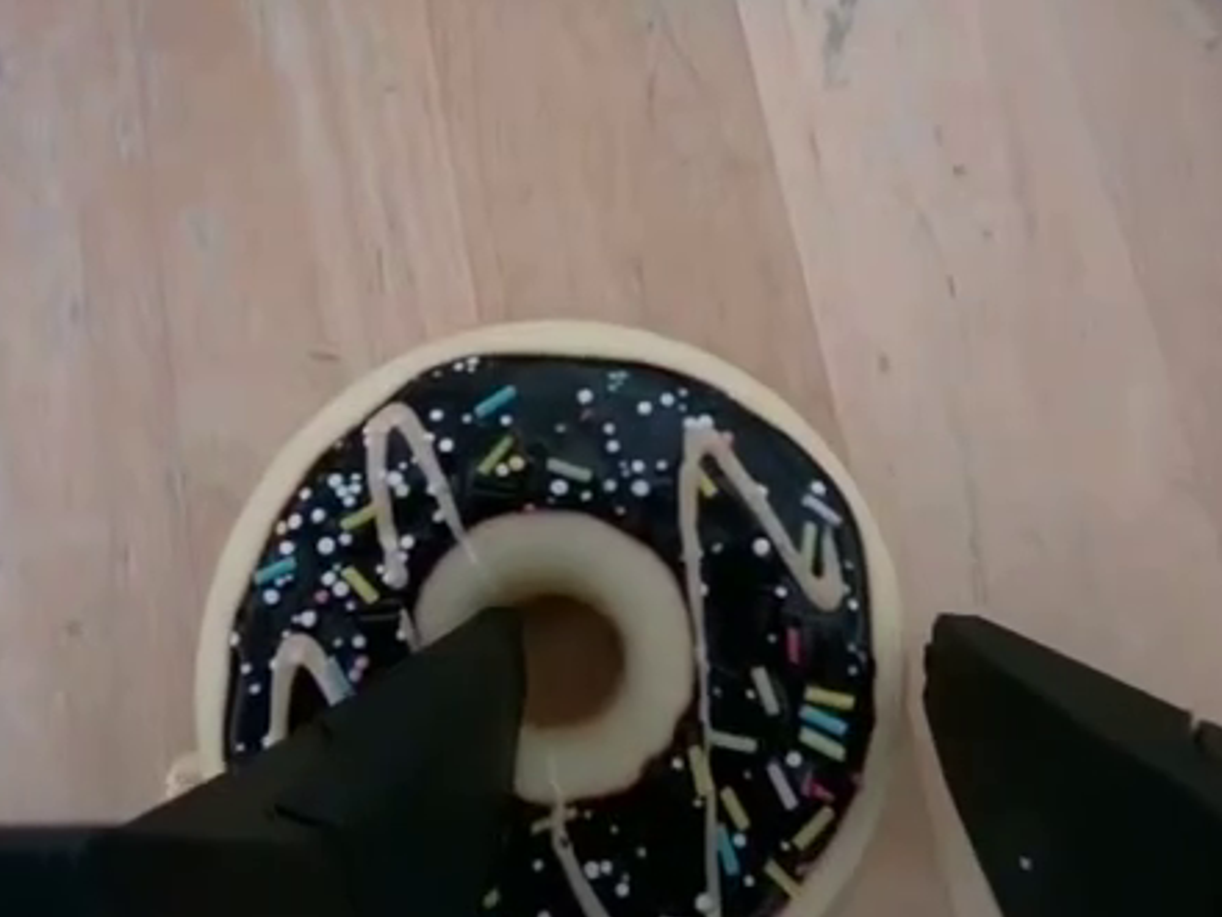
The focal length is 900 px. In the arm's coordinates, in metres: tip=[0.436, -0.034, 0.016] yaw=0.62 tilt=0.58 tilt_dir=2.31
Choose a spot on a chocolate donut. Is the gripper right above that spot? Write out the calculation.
Chocolate donut: at (550, 652)
Going straight down, the gripper lands at: (720, 641)
Error right in the picture ≈ -0.019 m
Error up in the picture ≈ -0.002 m
Picture right, in the arm's axes = (cos(yaw), sin(yaw)) = (cos(0.62), sin(0.62)) = (0.814, 0.581)
Picture up, in the arm's axes = (-sin(yaw), cos(yaw)) = (-0.581, 0.814)
Move = error right × picture right + error up × picture up = -0.019 × (0.814, 0.581) + (-0.002) × (-0.581, 0.814) = (-0.014, -0.013) m
New position = tip + move = (0.436, -0.034) + (-0.014, -0.013) = (0.422, -0.047) m
Distance to move = √((-0.014)² + (-0.013)²) = 0.019 m
Lined up (within 0.02 m)? 0.019 < 0.02, so yes
